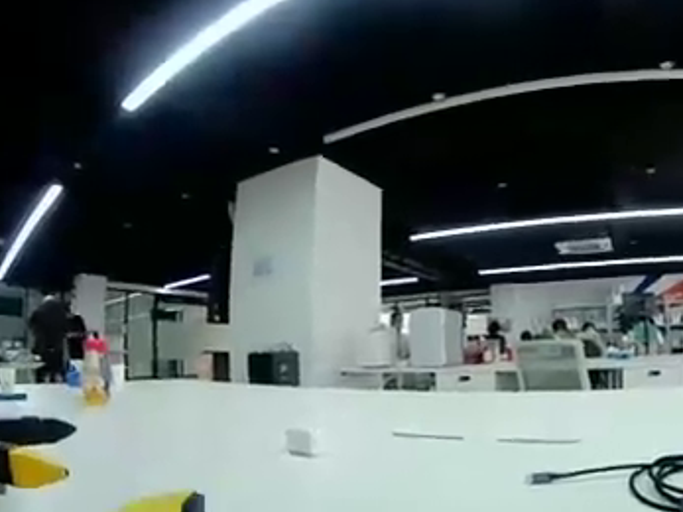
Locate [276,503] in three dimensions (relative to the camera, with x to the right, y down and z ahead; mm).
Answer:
(-72, 223, 334)

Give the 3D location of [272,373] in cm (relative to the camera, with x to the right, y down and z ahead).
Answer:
(-57.8, 91.5, 322.5)

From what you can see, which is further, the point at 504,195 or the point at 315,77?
the point at 504,195

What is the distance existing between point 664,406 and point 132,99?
3.482 meters

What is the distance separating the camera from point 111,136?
11.432 feet

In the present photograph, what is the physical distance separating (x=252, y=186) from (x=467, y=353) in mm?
2721

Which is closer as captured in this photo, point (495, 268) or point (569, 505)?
point (569, 505)

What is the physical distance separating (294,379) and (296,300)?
27.21 inches

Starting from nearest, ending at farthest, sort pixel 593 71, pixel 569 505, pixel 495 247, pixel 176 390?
pixel 569 505, pixel 176 390, pixel 593 71, pixel 495 247

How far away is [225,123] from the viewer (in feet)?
11.444

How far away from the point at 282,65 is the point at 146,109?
130.1cm

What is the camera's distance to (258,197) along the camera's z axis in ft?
13.716

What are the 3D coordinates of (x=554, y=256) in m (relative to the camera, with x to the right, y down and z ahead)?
(2.963, -0.051, 5.297)

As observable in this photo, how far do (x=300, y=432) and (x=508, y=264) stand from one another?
18.274 feet

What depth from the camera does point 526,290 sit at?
5.620m

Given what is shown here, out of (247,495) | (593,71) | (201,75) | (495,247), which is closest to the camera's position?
(247,495)

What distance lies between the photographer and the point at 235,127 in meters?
3.557

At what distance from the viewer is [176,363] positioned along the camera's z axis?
6.479 m

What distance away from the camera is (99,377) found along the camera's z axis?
970 mm

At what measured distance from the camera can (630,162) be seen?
11.465 ft

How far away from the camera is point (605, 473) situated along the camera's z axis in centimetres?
31.8

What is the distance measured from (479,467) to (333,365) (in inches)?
126.96

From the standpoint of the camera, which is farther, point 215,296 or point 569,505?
point 215,296
